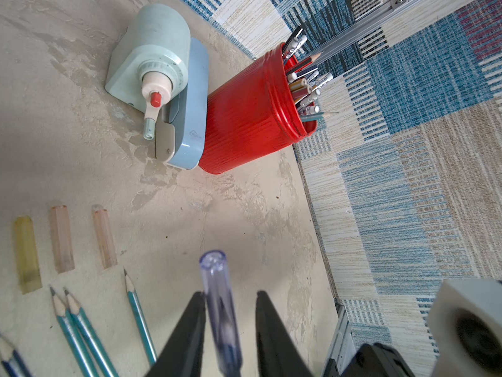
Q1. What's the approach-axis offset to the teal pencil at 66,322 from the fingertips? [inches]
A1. around 1.1 in

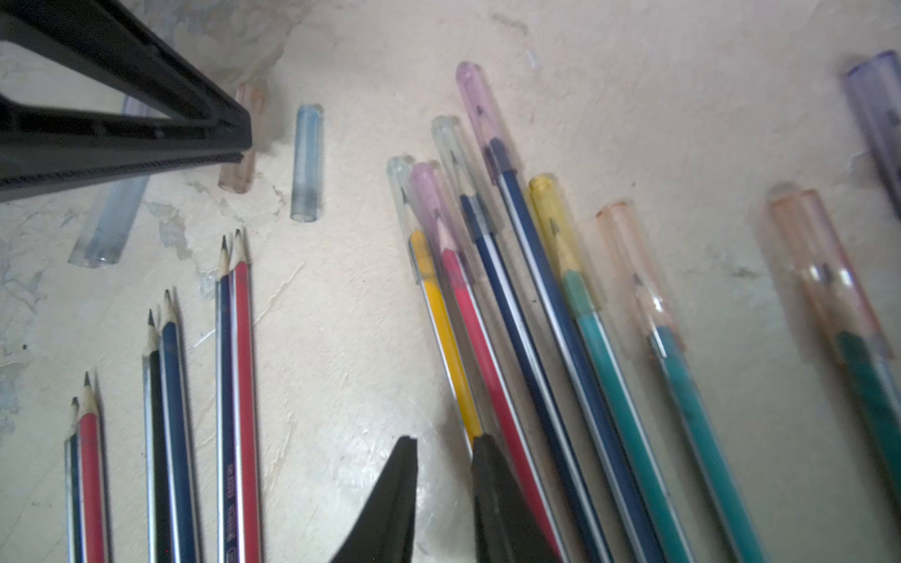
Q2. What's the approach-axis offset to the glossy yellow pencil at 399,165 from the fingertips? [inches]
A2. around 2.7 in

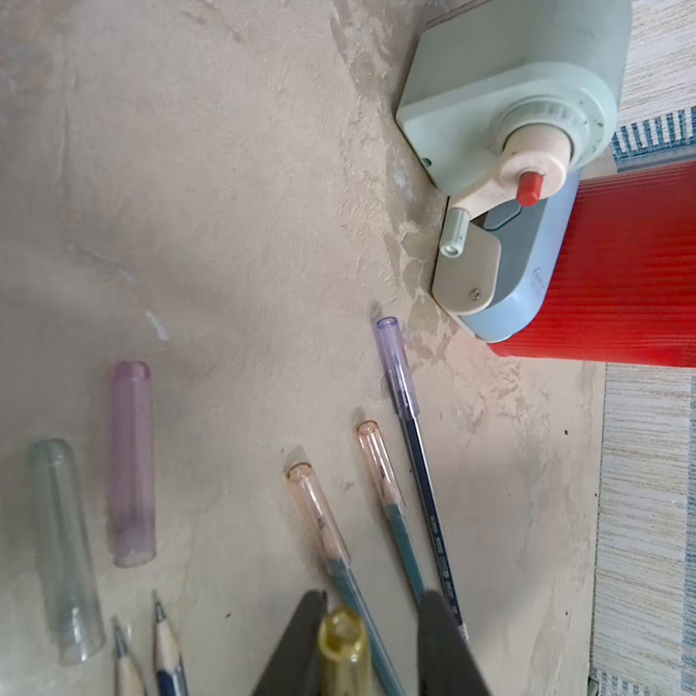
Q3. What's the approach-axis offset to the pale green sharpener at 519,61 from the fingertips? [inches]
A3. around 5.4 in

